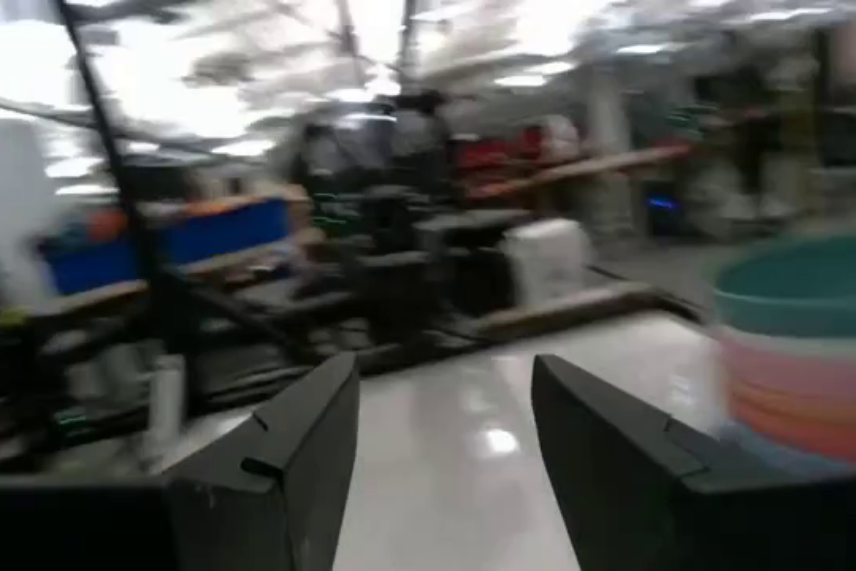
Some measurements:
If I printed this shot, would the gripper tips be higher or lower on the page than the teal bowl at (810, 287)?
The gripper tips are lower in the shot.
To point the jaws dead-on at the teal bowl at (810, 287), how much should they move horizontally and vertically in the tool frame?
It's 26.0 centimeters to the right and 6.1 centimeters down.
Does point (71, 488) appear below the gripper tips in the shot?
Yes.
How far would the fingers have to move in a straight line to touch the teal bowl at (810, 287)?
Estimated at 34.3 centimeters.
